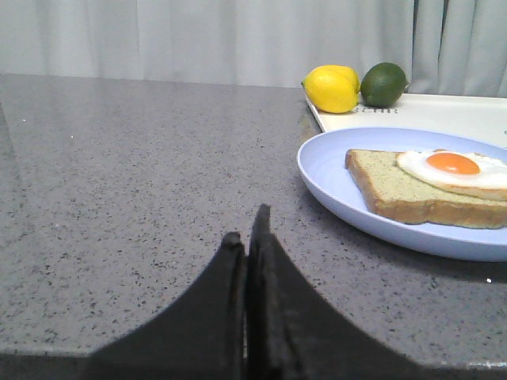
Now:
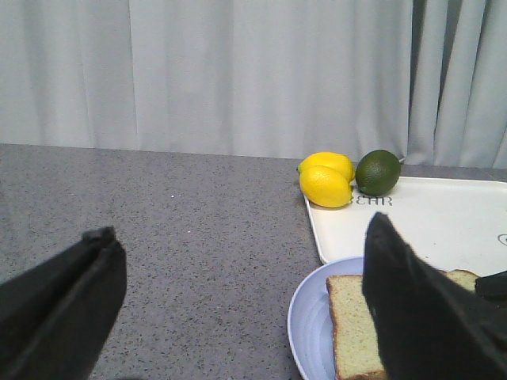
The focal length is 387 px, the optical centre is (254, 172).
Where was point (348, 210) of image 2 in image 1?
[355, 115]
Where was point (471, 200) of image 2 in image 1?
[477, 111]
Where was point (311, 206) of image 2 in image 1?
[317, 111]
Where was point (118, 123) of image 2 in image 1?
[122, 51]
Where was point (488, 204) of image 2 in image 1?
[494, 114]
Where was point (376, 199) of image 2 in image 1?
[382, 110]
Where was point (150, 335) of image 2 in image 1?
[160, 181]
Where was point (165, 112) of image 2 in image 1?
[168, 38]
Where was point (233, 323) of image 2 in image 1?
[242, 176]
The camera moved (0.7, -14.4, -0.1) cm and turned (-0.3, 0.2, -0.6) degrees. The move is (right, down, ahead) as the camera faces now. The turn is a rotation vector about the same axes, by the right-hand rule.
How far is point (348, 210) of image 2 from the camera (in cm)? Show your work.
In image 1: (355, 115)
Lens distortion: small
Without the rotation = (355, 115) rotated by (0.3, -0.2, 0.6) degrees = (354, 114)
Shift in y = 114 − 210 = -96 px
Pixels from centre = 114 − 172 = -58 px
Depth = (focal length × move down − pixels from centre × move ahead) ÷ shift = (387 × (-14.4) − (-58) × (-0.1)) ÷ (-96) = (-5572.8 − 5.8) ÷ (-96) = -5578.6 ÷ (-96) = 58.1 cm
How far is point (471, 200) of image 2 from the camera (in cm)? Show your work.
In image 1: (477, 111)
Lens distortion: small
Without the rotation = (477, 111) rotated by (0.3, -0.2, 0.6) degrees = (476, 111)
Shift in y = 111 − 200 = -89 px
Pixels from centre = 111 − 172 = -61 px
Depth = (focal length × move down − pixels from centre × move ahead) ÷ shift = (387 × (-14.4) − (-61) × (-0.1)) ÷ (-89) = (-5572.8 − 6.1) ÷ (-89) = -5578.9 ÷ (-89) = 62.7 cm
